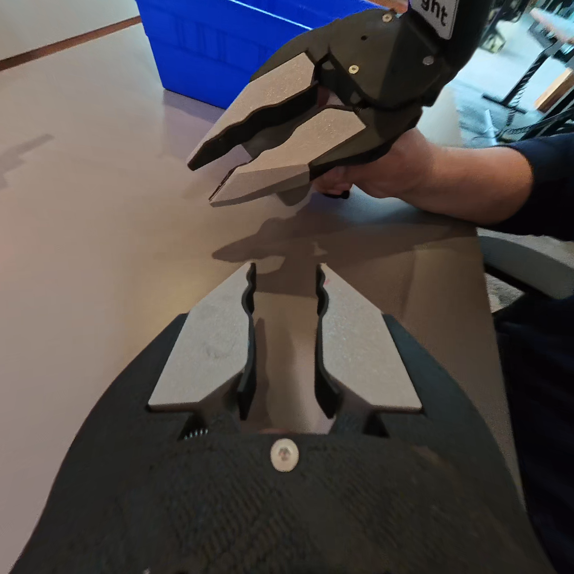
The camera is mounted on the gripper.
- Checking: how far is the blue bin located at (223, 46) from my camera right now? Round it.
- Its depth is about 26 cm.
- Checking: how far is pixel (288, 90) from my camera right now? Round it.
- Its depth is about 15 cm.
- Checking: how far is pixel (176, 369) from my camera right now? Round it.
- Its depth is about 7 cm.
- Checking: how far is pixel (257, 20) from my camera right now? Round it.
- Its depth is about 23 cm.
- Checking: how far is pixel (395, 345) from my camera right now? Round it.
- Its depth is about 8 cm.
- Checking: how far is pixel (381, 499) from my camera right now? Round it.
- Its depth is about 4 cm.
